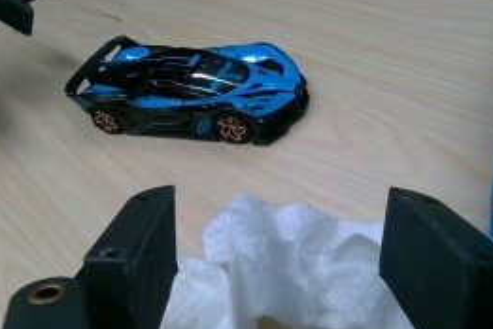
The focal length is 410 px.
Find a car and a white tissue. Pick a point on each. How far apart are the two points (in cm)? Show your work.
Car: at (216, 93), depth ≈ 23.2 cm
White tissue: at (286, 269), depth ≈ 13.7 cm
Difference across the image ≈ 8.5 cm
Depth difference = 23.2 - 13.7 = 9.5 cm
Straight-line distance = √(difference across the image² + depth difference²) = √(8.5² + 9.5²) = 12.7 cm
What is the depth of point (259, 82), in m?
0.233
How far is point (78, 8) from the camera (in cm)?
45.8
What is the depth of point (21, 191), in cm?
25.1
